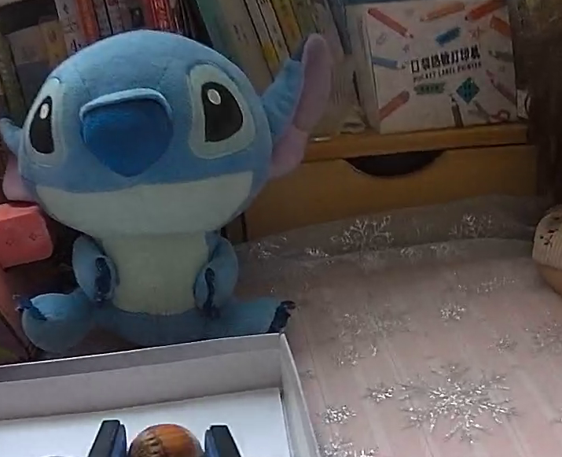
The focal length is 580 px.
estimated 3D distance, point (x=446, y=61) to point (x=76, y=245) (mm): 292
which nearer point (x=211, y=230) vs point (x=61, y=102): point (x=61, y=102)
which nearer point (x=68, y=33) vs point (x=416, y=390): point (x=416, y=390)
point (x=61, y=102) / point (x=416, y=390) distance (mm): 240
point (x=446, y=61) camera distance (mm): 414
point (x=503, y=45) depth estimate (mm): 413
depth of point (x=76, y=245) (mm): 338
